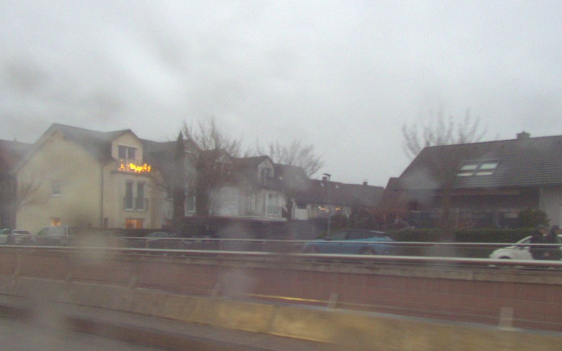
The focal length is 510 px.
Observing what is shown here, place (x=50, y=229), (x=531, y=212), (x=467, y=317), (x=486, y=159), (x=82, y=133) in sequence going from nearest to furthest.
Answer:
1. (x=467, y=317)
2. (x=486, y=159)
3. (x=531, y=212)
4. (x=50, y=229)
5. (x=82, y=133)

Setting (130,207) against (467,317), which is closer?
(467,317)

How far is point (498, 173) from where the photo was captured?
33582 millimetres

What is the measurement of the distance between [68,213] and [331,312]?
29554 mm

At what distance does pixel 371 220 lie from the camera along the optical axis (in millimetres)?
32508

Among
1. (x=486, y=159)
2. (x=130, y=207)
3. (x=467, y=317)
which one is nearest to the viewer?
(x=467, y=317)

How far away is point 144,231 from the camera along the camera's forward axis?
3378 cm

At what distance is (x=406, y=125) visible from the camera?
650 inches

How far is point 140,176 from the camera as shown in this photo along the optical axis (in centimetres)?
3975

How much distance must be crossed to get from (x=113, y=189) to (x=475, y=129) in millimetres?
29176

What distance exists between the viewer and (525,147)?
36.3 meters

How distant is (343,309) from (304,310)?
1.40m

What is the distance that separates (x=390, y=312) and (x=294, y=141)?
741 centimetres

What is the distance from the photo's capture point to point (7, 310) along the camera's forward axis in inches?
358

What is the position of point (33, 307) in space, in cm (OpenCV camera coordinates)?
(-475, 246, 953)

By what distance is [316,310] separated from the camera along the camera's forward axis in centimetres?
1583

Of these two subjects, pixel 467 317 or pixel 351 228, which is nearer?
pixel 467 317

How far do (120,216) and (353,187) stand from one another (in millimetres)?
47708

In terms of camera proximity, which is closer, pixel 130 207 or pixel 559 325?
pixel 559 325

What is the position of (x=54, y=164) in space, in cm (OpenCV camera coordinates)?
(-1785, -81, 4014)

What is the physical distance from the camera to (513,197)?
33.9m

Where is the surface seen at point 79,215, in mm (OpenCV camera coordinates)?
(-15315, 2954, 38388)

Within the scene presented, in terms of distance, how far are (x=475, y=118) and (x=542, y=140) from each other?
78.7ft
